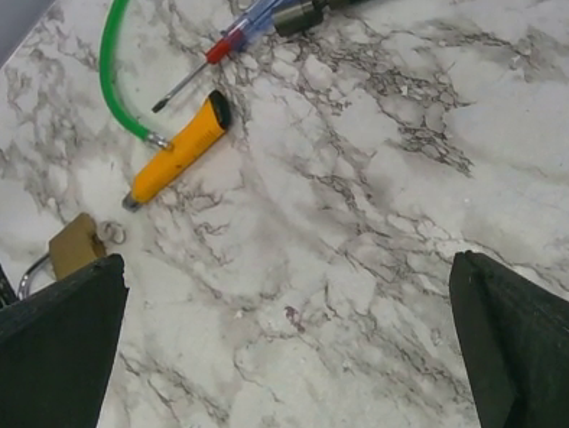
Question: What's the camera's distance to the spot at pixel 146,237?
Answer: 53.2cm

Question: What is the distance between the camera and the spot at pixel 201,289?
Answer: 48.9cm

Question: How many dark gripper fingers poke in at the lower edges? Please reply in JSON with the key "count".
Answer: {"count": 2}

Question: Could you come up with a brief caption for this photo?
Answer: Tools on a marbled surface

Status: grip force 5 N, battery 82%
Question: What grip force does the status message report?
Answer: 5 N

Question: Quick sanity check: the red-blue screwdriver seen at 244,36 more than 110cm out from the camera? Reply YES or NO.
Answer: NO

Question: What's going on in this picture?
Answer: A yellow-orange handled item with a green cord, a screwdriver and a brass-coloured padlock lie on a white and grey marbled surface, with dark gripper fingers at the lower edges.

